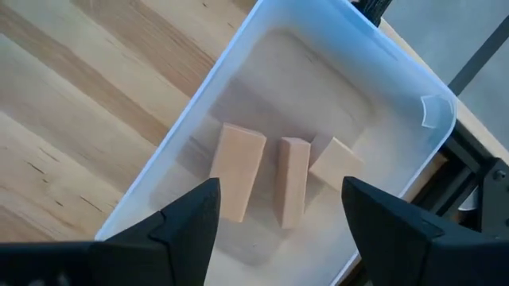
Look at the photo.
### Let's figure out how wide the pale wood block at pixel <239, 151> is.
Best guess: 1.2in.

### Estimate depth: the plain wood block at pixel <335, 163>.
Around 7.0in.

### dist the pale wood block at pixel <239, 151> to the plain wood block at pixel <335, 163>?
I'd say 2.6in.

### Length of the pale wood block at pixel <239, 151>?
My estimate is 2.4in.

### Work out how far the pale wood block at pixel <239, 151> is from the camera's viewpoint.
I'd say 6.7in.

